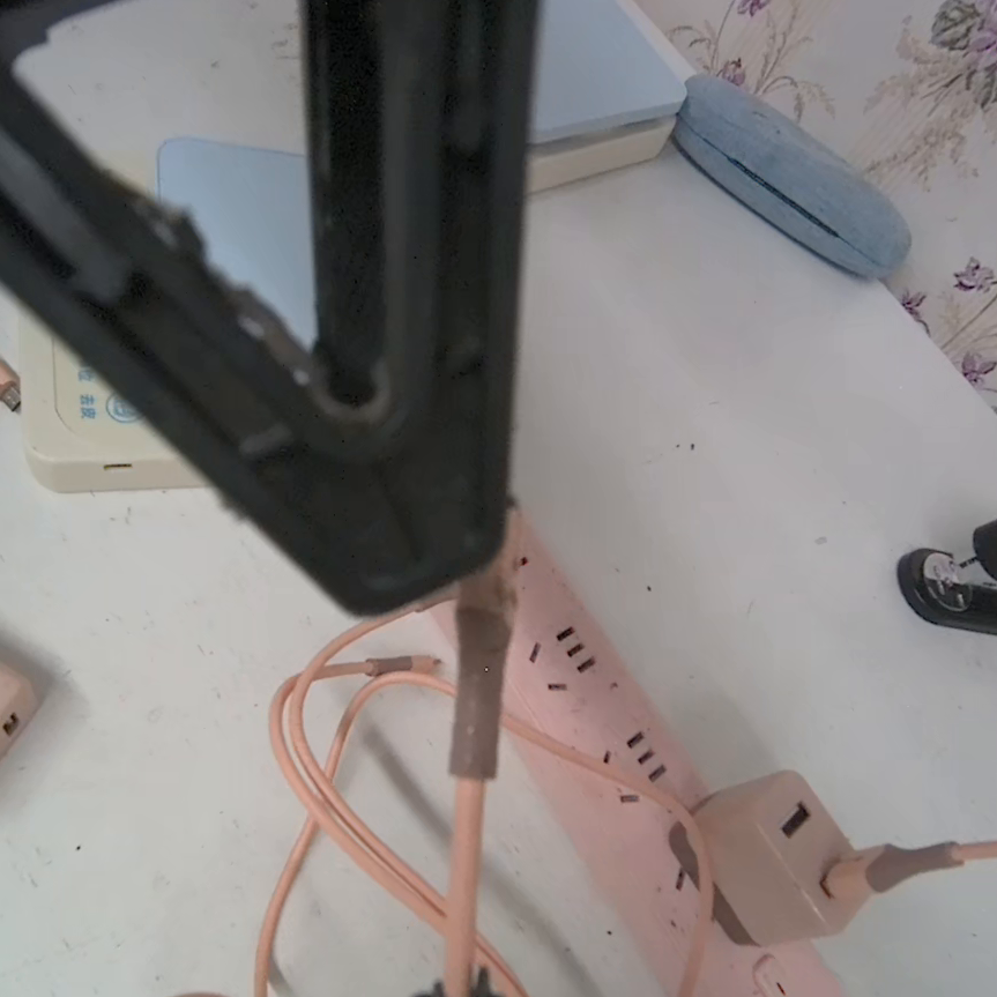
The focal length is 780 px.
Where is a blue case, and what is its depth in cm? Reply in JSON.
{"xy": [791, 181], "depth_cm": 43.9}
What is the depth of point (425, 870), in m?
0.26
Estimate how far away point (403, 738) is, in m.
0.27
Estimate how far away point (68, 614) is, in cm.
25.5
